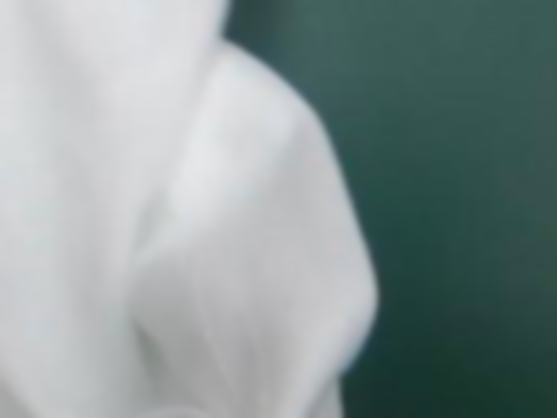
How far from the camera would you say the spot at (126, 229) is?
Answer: around 165 millimeters
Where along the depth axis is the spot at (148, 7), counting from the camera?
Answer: around 171 millimeters
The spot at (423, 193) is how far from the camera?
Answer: around 184 millimeters
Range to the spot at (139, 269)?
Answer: around 161 millimeters
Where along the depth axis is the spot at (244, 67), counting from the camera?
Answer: around 173 millimeters
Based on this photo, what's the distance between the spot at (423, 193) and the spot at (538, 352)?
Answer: around 34 millimeters
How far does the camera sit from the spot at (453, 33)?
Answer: around 183 millimeters
